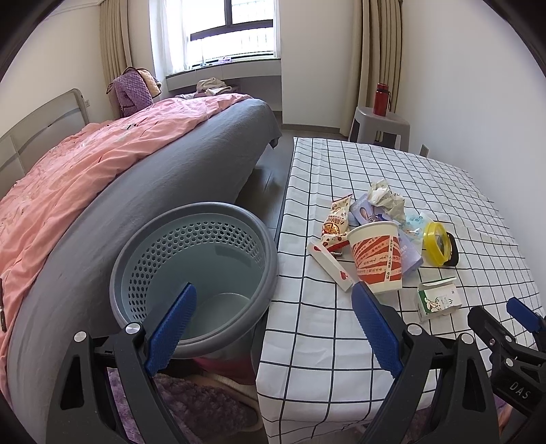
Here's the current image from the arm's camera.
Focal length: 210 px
Give the depth of point (228, 54) relative to the camera.
(A) 965 mm
(B) 485 mm
(C) 1921 mm
(D) 244 mm
(C) 1921 mm
Measure point (202, 286) to the grey perforated bin near (195, 277), straight line.
(A) 22 mm
(B) 55 mm
(C) 35 mm
(D) 14 mm
(C) 35 mm
What's the camera depth reading for point (183, 86)?
(A) 9832 mm
(B) 1891 mm
(C) 5676 mm
(D) 3276 mm
(B) 1891 mm
From where this photo was taken, how far away is the grey perforated bin near (195, 277)?
(A) 445 mm
(B) 2073 mm
(C) 960 mm
(A) 445 mm
camera to point (327, 369) distance pls
(A) 187 mm
(B) 360 mm
(A) 187 mm
Does point (158, 195) appear deeper in the image than point (175, 105)?
(A) Yes
(B) No
(B) No
